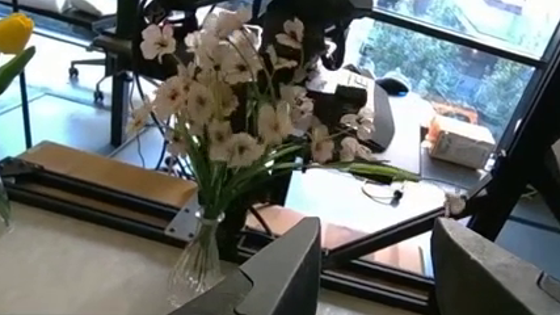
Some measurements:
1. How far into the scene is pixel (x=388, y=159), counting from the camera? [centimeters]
91.9 cm.
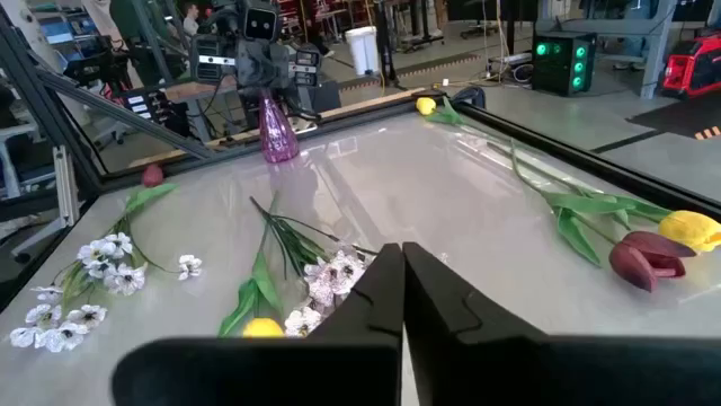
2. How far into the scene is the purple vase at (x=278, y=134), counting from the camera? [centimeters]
65.6 cm.
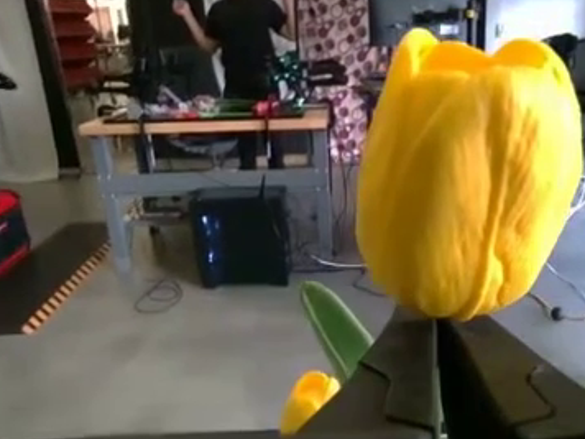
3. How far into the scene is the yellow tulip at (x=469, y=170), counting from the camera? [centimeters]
8.2 cm.
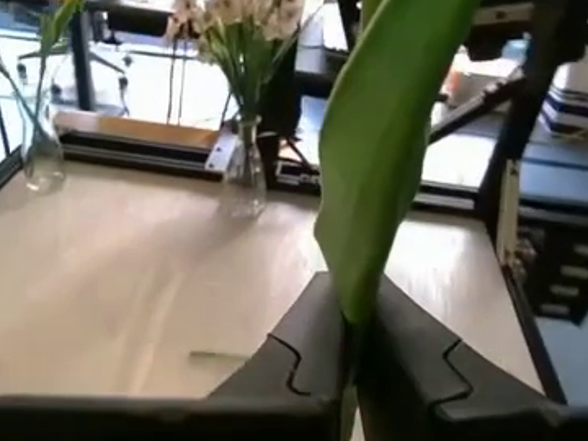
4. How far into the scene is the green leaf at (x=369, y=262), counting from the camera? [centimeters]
9.0 cm.
